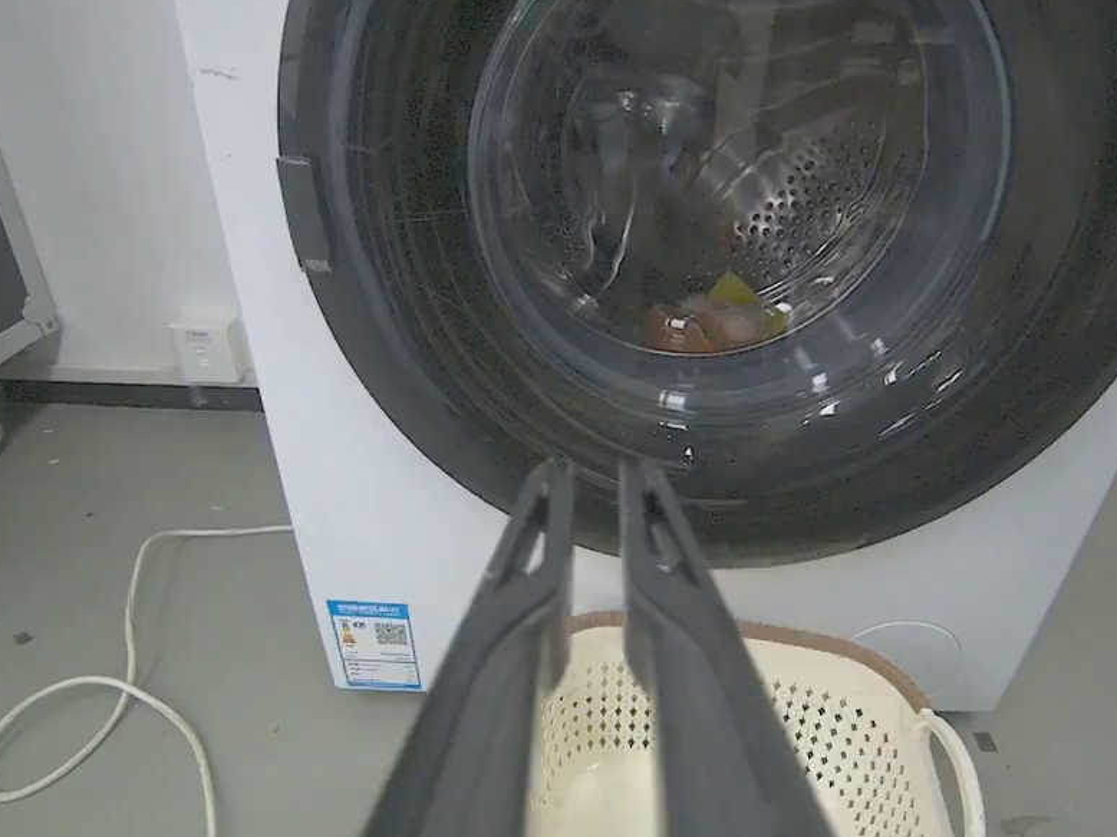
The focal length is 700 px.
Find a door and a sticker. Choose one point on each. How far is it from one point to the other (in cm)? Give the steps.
Door: pixel (754, 154), depth ~ 43.2 cm
Sticker: pixel (376, 642), depth ~ 60.9 cm
Gap in the image plane ~ 45.9 cm
Depth gap = 60.9 - 43.2 = 17.7 cm
Straight-line distance = sqrt(gap in the image plane**2 + depth gap**2) = sqrt(45.9**2 + 17.7**2) = 49.2 cm
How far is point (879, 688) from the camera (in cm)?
52.8
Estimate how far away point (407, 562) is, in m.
0.559
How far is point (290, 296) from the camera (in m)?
0.440
